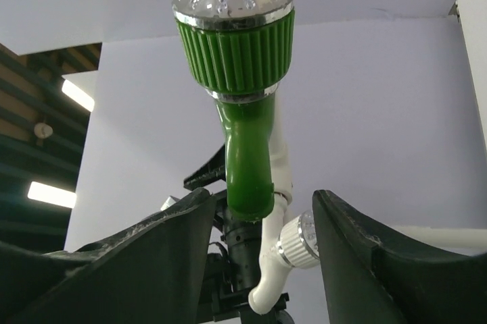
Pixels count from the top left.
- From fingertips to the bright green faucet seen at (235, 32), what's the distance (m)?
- 0.087 m away.
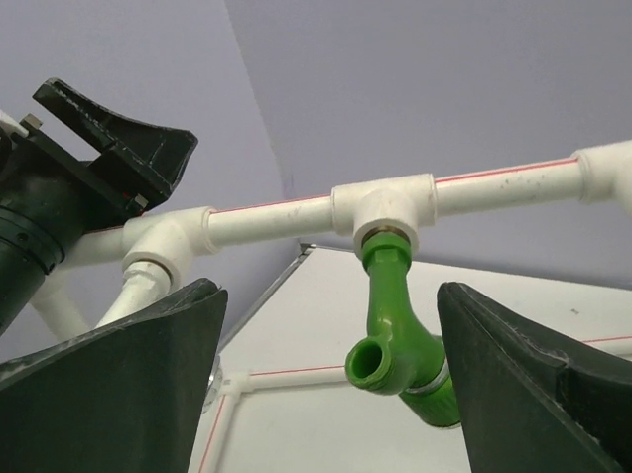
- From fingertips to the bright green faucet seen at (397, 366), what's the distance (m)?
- 0.049 m away.
